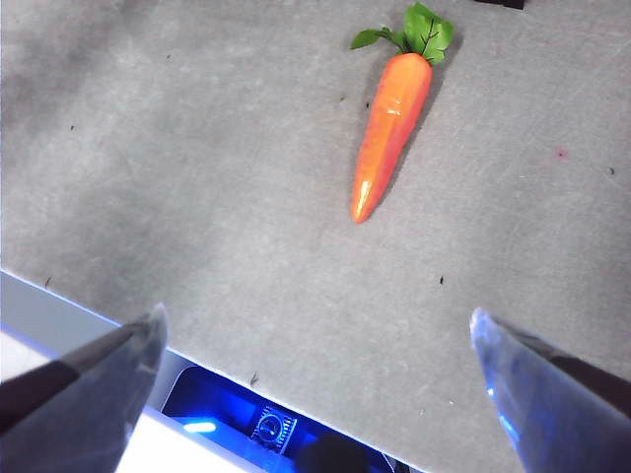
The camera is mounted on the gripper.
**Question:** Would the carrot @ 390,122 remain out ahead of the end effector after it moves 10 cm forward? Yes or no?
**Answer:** Yes

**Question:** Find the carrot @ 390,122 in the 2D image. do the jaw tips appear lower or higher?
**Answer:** Lower

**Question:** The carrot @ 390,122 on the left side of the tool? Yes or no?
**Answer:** No

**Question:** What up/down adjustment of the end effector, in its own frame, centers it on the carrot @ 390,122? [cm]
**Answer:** 2.9 cm up

